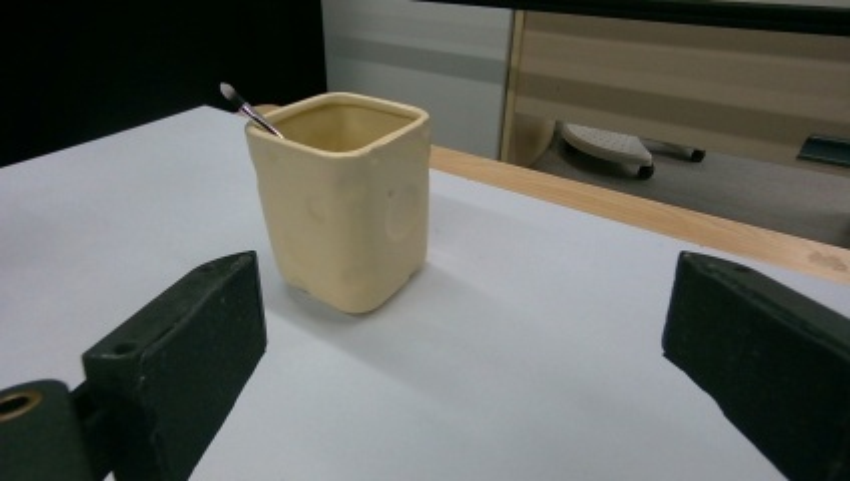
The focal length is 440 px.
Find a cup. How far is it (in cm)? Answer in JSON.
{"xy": [339, 197], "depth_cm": 21.3}
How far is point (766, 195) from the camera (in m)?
1.669
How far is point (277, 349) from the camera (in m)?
0.245
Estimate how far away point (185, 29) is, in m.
1.180
